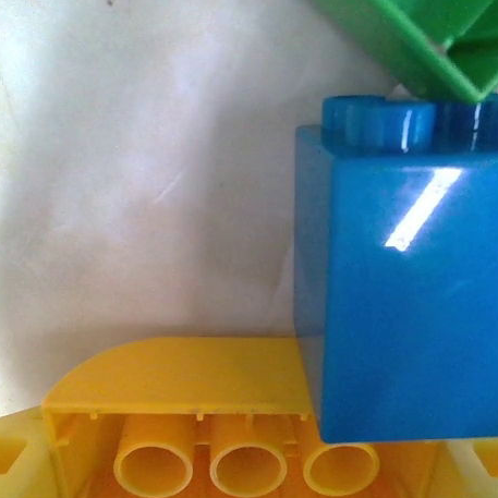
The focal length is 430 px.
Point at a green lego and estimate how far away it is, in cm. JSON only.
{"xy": [440, 60], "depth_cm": 4.6}
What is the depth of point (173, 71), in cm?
6.7
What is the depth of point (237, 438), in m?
0.071
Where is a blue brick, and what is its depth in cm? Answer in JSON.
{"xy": [448, 223], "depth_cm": 4.5}
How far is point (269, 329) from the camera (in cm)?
8.7
